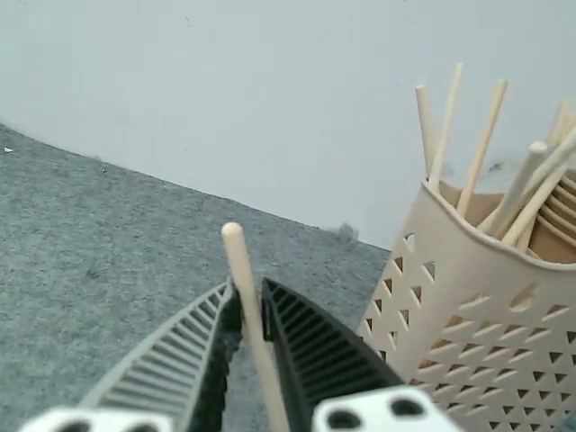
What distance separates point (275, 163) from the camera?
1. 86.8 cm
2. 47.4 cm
2
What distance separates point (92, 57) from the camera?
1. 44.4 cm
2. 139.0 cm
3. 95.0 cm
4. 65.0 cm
1
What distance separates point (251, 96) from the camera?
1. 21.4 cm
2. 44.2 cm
2
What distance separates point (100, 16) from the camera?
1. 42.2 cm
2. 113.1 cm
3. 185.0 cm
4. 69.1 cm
1
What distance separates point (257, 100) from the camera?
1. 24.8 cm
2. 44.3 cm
2
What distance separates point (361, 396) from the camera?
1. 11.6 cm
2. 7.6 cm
2
